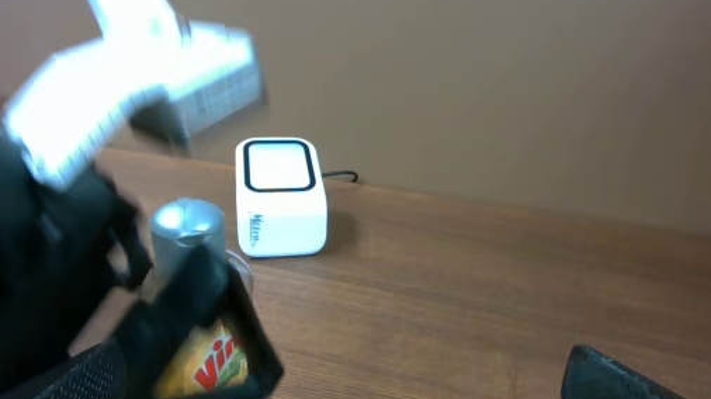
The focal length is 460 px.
Given the point at <187, 181> and the point at <502, 267>, return the one closer to the camera. Answer: point at <502, 267>
Given the point at <37, 311> and the point at <648, 226>, return the one closer to the camera. Answer: point at <37, 311>
Find the distance between the point at <89, 23> and the camera. Measure in inches. A rough figure will do. Answer: 25
What's the as-the-crow-flies distance from the point at <662, 218> to the point at <502, 267> (inches)? A rough figure will do. Answer: 11
How much distance lies between the point at <187, 181> and the point at <673, 231>, point to point (inches)? A rough figure will do. Answer: 25
Let me know the depth of the point at <662, 218>. Measure in inches. A rough figure will do. Answer: 23
What's the depth of the point at <673, 231> in this frame (inches)? A rough figure will do. Answer: 23
